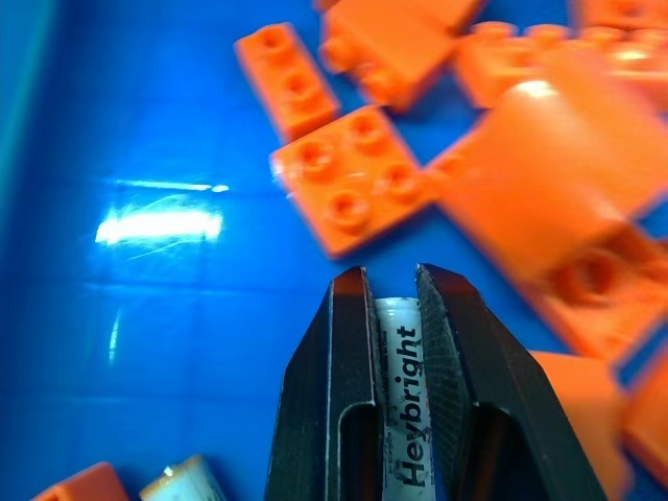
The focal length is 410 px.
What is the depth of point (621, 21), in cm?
12.6
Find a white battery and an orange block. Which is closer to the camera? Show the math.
White battery: pixel (189, 480), depth ~ 8.5 cm
Orange block: pixel (297, 98), depth ~ 10.6 cm
Compare the depths: 8.5 < 10.6
Answer: white battery
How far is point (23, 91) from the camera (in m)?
0.109
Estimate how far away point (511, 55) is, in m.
0.108
